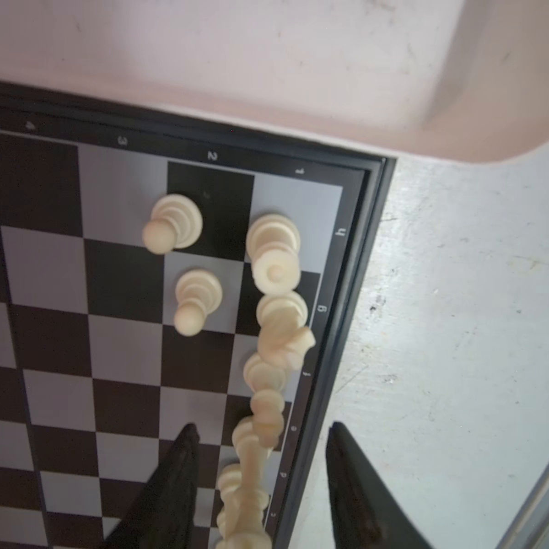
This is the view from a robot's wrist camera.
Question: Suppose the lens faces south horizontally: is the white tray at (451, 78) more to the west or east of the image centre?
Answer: west

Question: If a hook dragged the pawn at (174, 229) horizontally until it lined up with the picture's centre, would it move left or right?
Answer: right

